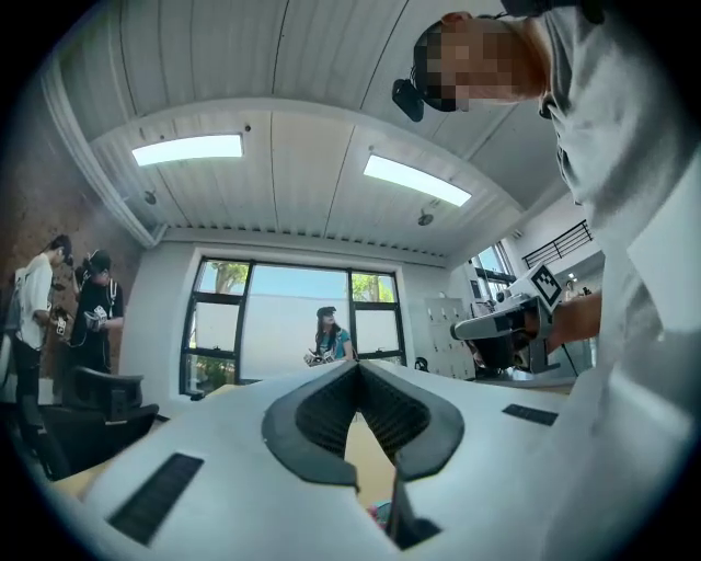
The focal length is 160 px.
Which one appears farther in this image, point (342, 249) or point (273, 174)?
point (342, 249)

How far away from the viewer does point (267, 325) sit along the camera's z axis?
7.622ft

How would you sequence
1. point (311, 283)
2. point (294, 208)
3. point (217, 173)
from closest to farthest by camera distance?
point (217, 173) → point (294, 208) → point (311, 283)

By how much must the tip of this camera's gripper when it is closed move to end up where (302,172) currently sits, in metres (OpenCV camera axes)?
(-0.550, -1.205, 1.449)

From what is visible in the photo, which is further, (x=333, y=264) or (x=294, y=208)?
(x=333, y=264)

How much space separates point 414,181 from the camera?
4.371 ft

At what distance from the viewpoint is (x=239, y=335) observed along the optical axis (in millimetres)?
2070

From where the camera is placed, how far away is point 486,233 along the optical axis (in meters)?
2.39

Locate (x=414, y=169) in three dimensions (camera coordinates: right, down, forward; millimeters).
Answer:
(523, -945, 1217)

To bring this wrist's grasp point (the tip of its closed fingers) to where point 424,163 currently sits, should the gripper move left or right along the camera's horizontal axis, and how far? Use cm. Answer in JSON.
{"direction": "right", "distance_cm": 75.3}

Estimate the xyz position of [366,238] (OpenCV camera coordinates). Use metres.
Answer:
(0.220, -0.700, 2.746)

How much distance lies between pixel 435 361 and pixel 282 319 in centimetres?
234.6

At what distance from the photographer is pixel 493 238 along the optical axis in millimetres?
2279

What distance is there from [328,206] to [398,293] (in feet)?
6.70

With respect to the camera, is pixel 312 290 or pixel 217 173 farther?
pixel 312 290

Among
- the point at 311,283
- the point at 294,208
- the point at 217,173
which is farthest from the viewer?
the point at 311,283

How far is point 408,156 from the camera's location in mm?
1416

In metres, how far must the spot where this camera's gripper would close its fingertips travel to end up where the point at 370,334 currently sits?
2.77

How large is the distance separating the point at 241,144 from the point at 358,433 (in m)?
2.04

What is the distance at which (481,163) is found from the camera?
1392 millimetres

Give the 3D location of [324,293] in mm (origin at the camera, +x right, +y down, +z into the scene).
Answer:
(-490, 232, 2801)

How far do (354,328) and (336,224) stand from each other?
65.69 inches

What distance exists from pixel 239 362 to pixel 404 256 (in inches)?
129.14

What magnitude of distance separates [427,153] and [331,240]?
186.5cm

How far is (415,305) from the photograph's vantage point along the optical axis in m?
2.84

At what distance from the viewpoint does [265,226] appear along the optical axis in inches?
89.75

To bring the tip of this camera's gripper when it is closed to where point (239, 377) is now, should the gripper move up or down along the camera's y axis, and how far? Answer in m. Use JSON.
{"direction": "down", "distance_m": 1.334}
